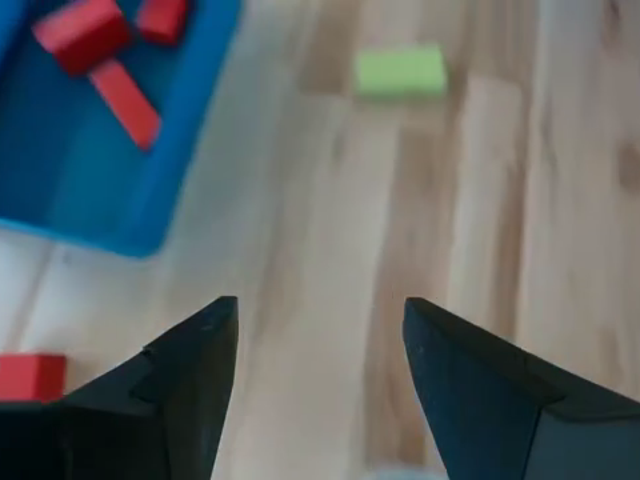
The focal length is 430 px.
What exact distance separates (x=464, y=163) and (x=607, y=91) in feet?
0.376

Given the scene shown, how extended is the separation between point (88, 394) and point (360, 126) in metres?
0.279

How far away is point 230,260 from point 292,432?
0.114 metres

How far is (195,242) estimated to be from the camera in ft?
0.945

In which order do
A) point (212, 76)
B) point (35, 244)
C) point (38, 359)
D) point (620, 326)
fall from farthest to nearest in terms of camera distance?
point (212, 76) → point (35, 244) → point (620, 326) → point (38, 359)

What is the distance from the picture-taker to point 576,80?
31.6cm

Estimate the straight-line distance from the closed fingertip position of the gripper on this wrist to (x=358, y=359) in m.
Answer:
0.165

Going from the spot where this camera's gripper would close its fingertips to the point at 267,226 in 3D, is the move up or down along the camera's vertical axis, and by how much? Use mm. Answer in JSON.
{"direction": "up", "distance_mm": 29}

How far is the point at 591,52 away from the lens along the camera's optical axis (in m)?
0.323

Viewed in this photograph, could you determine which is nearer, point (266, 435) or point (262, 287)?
point (266, 435)

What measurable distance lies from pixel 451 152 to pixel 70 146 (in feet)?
0.909

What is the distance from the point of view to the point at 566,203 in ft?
0.953

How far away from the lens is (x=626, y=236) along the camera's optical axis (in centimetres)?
28.3

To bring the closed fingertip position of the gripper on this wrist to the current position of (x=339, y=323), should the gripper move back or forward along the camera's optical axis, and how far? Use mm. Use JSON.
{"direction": "forward", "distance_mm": 161}

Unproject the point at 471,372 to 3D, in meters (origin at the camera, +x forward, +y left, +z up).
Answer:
(0.078, -0.027, -0.023)

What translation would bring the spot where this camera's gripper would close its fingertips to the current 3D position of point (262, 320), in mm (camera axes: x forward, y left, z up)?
(162, 39, -31)

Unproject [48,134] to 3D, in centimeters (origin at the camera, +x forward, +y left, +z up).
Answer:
(31.3, 20.7, 8.1)

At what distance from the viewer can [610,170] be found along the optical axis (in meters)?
0.296

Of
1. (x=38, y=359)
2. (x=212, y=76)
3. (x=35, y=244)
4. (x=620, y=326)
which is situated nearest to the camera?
(x=38, y=359)

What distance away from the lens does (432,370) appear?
3.61 inches

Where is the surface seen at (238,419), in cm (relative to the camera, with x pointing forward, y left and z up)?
(25.5, 5.0, -10.8)

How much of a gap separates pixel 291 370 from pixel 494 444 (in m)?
0.203

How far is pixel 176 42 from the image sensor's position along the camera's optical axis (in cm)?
33.0

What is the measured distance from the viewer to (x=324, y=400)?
0.846ft

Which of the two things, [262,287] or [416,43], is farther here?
[416,43]

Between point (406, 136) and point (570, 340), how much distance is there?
0.164m

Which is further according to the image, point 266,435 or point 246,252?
point 246,252
